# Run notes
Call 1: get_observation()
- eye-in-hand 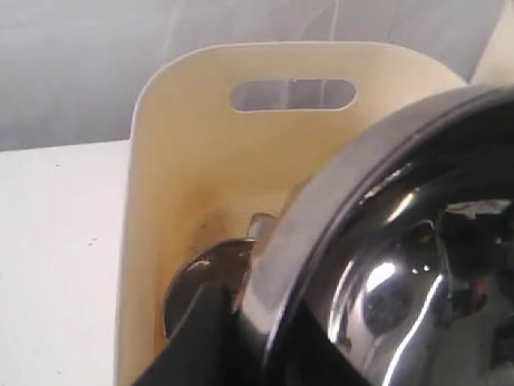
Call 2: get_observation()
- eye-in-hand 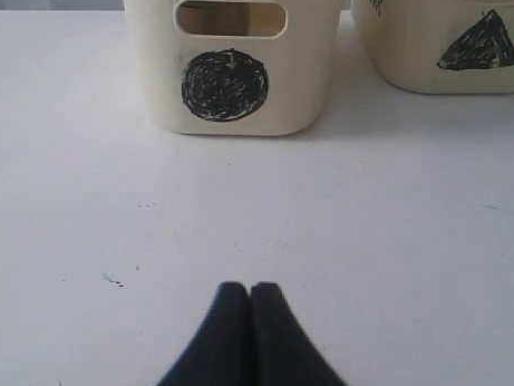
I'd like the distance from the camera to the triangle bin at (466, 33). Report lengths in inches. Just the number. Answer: 18.3
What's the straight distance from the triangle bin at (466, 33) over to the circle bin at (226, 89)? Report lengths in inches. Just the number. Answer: 8.3
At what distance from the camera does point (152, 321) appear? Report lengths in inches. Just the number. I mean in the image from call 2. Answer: 12.0
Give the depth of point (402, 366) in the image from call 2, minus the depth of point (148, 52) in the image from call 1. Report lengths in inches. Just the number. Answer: -6.5
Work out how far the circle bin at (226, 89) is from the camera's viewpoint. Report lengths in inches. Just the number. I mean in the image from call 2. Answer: 16.3
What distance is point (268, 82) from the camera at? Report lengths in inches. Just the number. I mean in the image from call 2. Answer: 16.2
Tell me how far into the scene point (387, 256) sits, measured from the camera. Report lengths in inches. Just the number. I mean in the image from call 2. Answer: 13.9
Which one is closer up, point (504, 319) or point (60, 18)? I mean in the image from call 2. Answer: point (504, 319)
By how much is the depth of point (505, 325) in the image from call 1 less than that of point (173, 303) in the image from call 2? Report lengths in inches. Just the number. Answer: 6.9
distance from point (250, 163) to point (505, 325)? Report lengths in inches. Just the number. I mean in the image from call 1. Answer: 9.8
